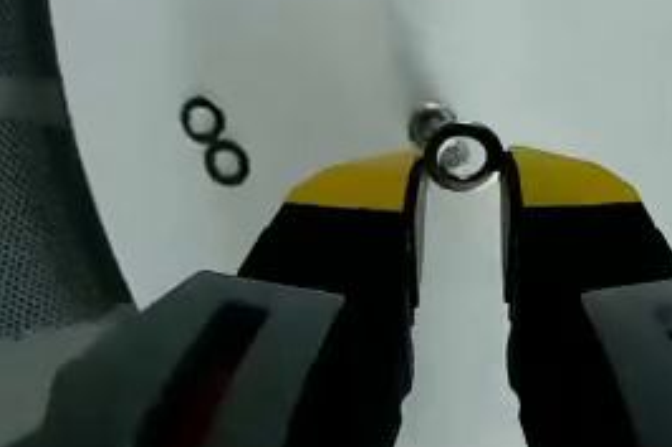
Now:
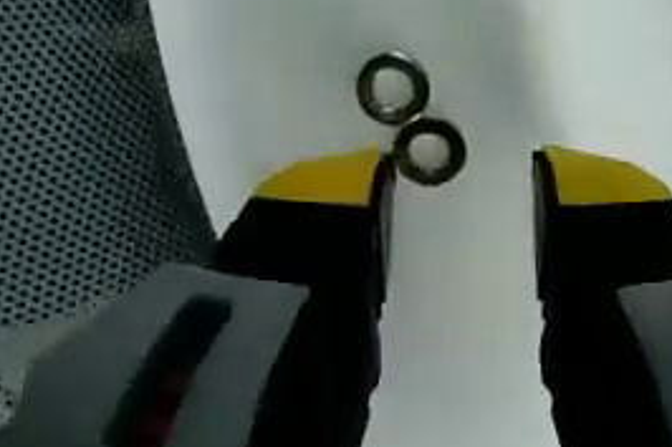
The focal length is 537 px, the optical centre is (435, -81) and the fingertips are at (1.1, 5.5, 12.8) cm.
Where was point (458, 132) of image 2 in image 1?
[245, 151]
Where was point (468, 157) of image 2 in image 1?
[254, 171]
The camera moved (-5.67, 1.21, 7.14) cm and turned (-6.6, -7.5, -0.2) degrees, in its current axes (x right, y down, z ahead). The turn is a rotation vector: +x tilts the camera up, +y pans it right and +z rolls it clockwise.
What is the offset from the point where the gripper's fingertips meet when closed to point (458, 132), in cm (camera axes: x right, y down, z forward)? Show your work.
In image 1: (245, 151)
Lens distortion: too large to triangulate
Depth ≈ 13.7 cm
Right of the camera ≈ 0.6 cm
Down from the camera ≈ 5.8 cm
From the fingertips = (right, down, depth) - fingertips = (0.6, 5.8, 13.7) - (1.1, 5.5, 12.8) = (-0.5, 0.3, 0.9) cm
Between the fingers? maybe
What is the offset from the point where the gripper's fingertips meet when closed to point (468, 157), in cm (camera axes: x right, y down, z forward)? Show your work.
In image 1: (254, 171)
Lens distortion: too large to triangulate
Depth ≈ 13.7 cm
Right of the camera ≈ 0.9 cm
Down from the camera ≈ 6.6 cm
From the fingertips = (right, down, depth) - fingertips = (0.9, 6.6, 13.7) - (1.1, 5.5, 12.8) = (-0.2, 1.1, 0.9) cm
Between the fingers? maybe
